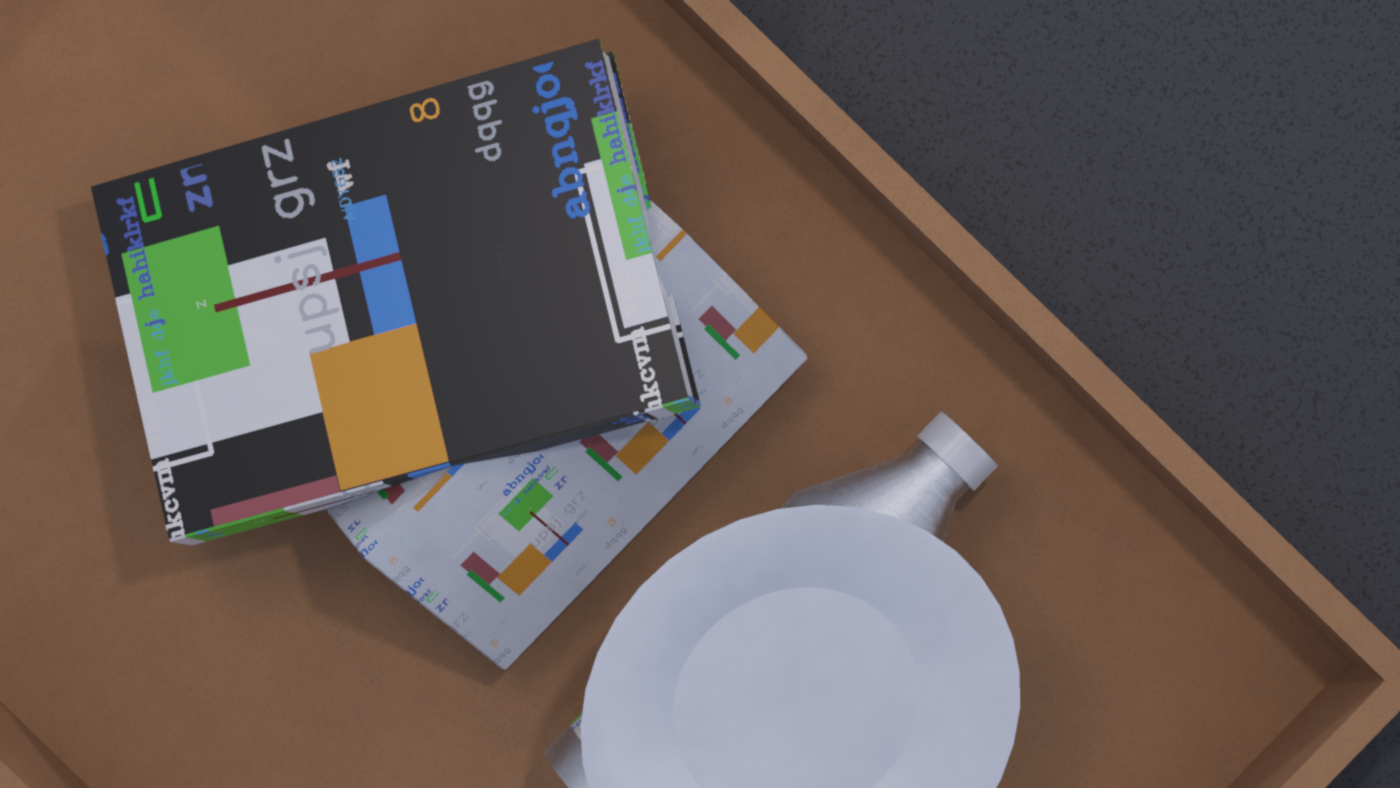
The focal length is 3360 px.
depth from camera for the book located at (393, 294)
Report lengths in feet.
Somewhere near 4.0 ft.
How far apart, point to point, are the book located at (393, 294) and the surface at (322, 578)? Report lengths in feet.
Around 0.5 ft.
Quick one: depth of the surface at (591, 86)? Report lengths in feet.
Approximately 4.0 ft.
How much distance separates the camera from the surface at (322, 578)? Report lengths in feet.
About 4.3 ft from the camera.
